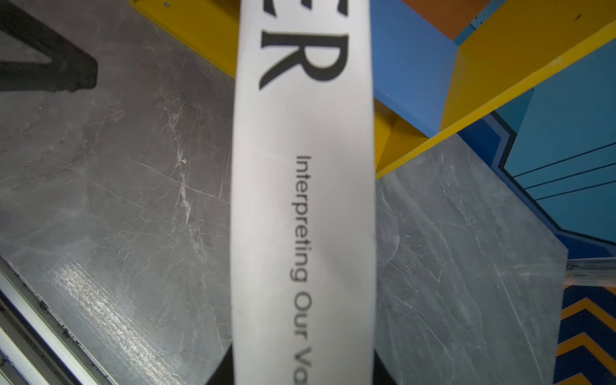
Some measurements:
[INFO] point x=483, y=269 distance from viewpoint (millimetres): 421
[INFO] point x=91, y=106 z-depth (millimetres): 299
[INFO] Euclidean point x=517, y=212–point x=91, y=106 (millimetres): 839
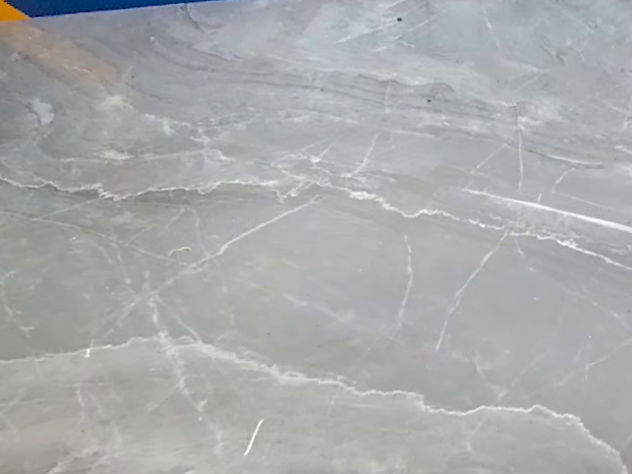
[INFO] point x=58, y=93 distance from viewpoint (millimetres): 384
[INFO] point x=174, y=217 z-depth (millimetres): 300
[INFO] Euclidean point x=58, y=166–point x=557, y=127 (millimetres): 222
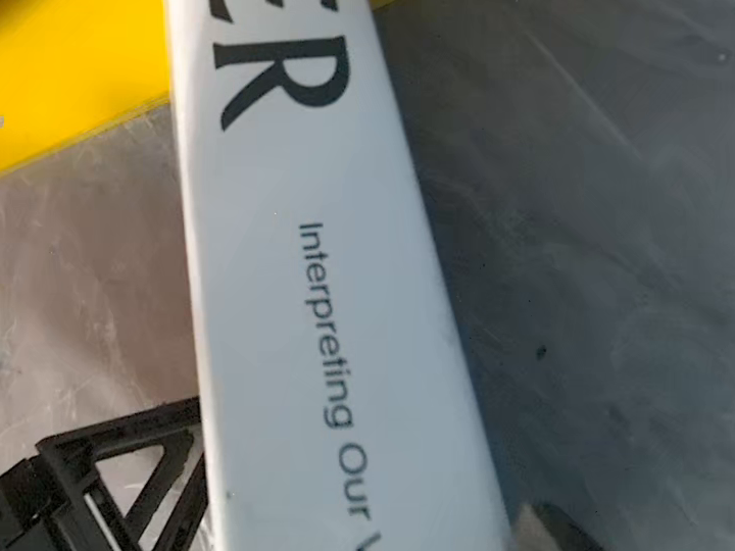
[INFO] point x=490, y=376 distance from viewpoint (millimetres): 252
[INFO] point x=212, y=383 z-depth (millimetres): 103
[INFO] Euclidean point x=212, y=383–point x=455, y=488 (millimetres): 36
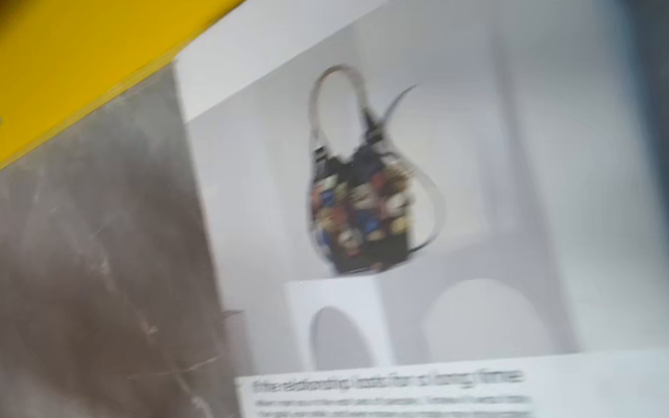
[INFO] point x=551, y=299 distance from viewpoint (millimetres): 159
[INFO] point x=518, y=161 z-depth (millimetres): 164
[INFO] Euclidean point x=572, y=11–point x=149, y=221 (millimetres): 268
